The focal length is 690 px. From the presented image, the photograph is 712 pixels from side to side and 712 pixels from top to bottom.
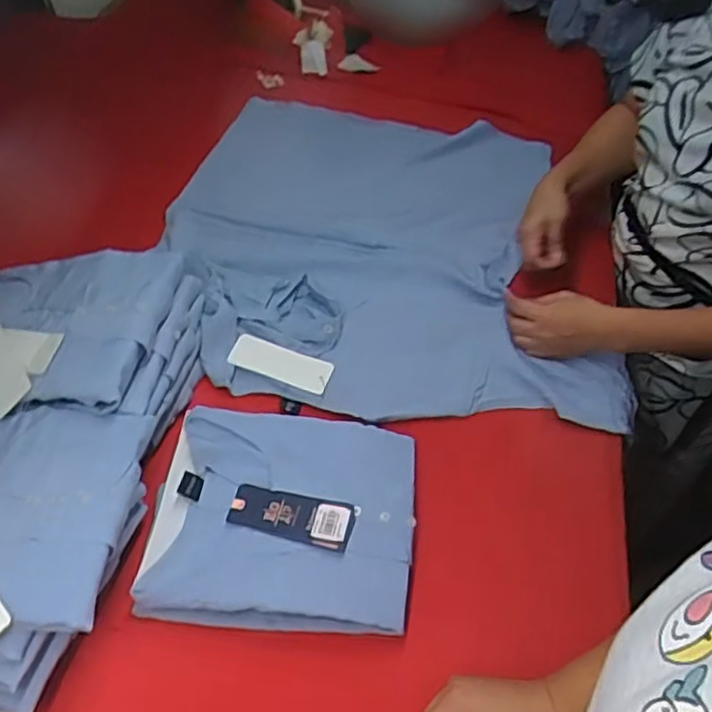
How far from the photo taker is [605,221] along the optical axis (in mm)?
1074

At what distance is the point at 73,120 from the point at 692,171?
124.6 centimetres

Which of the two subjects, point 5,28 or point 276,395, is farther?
point 5,28

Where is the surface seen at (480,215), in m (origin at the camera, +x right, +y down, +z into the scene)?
(0.187, -0.212, 1.033)

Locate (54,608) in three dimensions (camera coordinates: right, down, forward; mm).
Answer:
(-228, 192, 521)

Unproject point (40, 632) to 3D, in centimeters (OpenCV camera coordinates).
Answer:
(-24.2, 21.2, 52.7)

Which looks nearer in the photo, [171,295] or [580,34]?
[171,295]

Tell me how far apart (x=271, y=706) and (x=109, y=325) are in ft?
1.266

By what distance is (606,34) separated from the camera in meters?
1.308

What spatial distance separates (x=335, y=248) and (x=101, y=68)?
2.490 feet

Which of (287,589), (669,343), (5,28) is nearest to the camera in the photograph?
(287,589)

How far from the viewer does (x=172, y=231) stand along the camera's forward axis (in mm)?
950

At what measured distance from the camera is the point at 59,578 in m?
0.533

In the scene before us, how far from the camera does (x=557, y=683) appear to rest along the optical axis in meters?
0.550

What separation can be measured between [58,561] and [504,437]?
0.468 metres

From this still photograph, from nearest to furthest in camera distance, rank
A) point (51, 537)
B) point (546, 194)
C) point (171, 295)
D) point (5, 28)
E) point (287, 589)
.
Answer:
point (51, 537), point (287, 589), point (171, 295), point (546, 194), point (5, 28)

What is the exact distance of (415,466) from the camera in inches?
29.67

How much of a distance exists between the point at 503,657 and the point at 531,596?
0.236ft

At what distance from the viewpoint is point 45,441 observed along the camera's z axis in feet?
2.061

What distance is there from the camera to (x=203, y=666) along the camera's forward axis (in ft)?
2.030

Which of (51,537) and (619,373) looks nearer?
(51,537)

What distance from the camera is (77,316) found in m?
0.698

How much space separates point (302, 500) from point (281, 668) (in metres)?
0.154
